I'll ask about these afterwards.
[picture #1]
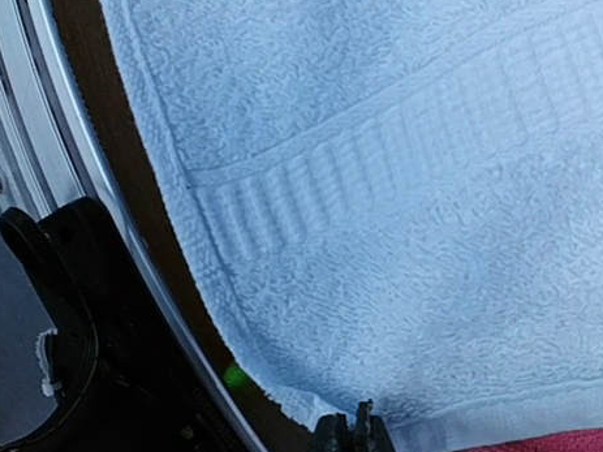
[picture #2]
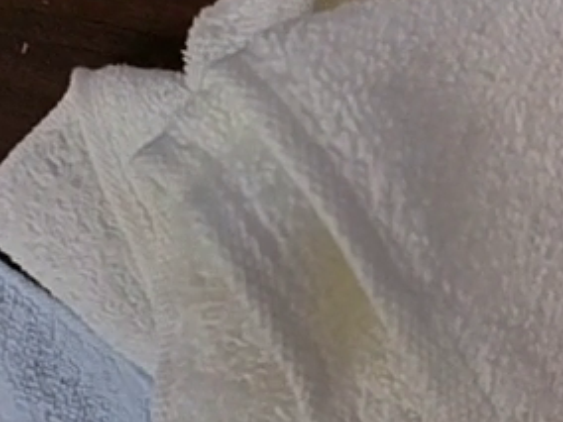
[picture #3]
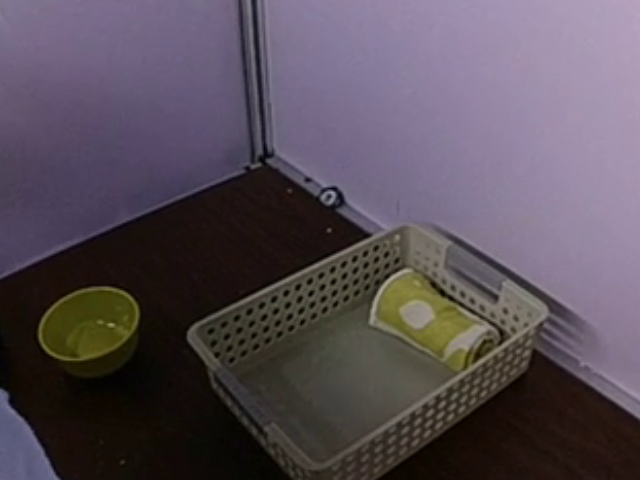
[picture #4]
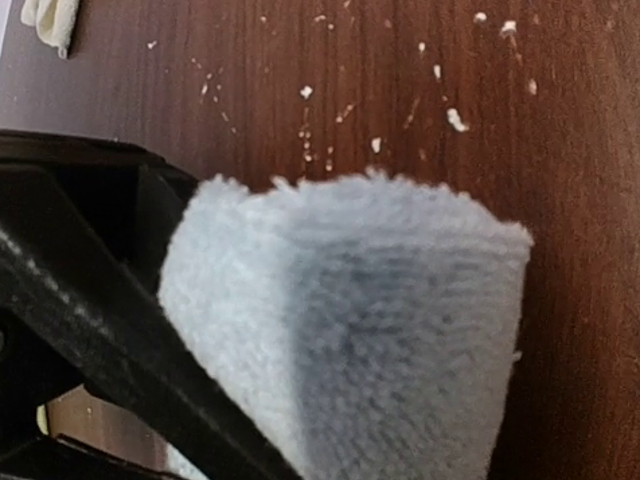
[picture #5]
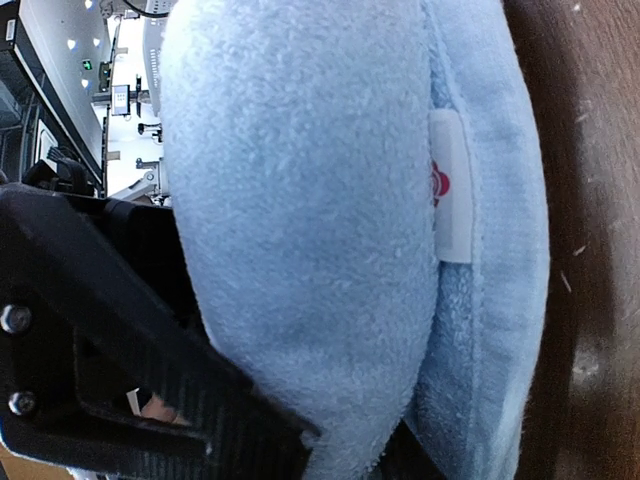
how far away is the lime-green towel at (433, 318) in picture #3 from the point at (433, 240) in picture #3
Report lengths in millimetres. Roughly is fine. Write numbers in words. Ninety-nine millimetres.
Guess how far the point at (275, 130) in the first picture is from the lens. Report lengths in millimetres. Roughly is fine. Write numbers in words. One hundred six millimetres.
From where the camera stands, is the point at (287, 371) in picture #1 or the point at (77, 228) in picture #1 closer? The point at (287, 371) in picture #1.
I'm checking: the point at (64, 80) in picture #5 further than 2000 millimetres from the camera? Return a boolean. True
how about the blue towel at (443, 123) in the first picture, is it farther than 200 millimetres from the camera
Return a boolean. False
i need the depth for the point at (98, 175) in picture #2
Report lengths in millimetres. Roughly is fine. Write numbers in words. One hundred thirty-nine millimetres.
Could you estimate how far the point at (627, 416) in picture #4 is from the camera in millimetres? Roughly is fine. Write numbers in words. Sixty-nine millimetres.
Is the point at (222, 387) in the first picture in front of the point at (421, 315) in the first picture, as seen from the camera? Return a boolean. False
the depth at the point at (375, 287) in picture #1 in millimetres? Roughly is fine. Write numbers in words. One hundred seven millimetres.
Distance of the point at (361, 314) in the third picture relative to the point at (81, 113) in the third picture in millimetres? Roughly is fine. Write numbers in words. Four hundred seventy-one millimetres.
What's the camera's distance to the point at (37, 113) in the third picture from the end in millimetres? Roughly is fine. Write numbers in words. Eight hundred sixty-nine millimetres.
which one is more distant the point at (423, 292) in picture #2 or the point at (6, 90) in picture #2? The point at (6, 90) in picture #2.
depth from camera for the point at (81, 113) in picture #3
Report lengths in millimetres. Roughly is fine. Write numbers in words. Nine hundred ten millimetres.
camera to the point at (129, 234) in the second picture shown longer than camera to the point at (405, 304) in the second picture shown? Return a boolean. True
